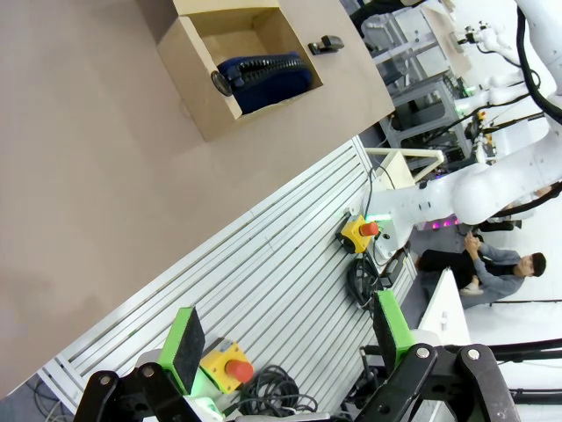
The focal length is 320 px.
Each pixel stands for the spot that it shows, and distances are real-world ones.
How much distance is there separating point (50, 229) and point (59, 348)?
14.4cm

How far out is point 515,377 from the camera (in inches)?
67.81

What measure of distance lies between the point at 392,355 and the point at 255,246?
1.936ft

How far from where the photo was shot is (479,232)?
2734mm

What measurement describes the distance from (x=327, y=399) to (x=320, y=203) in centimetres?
53.4

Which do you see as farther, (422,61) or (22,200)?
(422,61)

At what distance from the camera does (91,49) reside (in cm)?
36.2

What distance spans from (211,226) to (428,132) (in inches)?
93.25

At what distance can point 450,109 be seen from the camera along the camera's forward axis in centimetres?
202.7

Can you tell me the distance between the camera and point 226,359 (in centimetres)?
52.8

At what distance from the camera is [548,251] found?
223.4 cm

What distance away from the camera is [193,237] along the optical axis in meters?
0.44

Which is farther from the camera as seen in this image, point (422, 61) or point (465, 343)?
point (422, 61)

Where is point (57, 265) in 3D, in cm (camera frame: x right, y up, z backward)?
(-26.7, -5.9, -31.0)

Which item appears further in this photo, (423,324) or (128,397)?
(423,324)

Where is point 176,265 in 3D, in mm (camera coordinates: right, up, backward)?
(-196, -93, -569)

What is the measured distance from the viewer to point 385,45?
293.8 centimetres
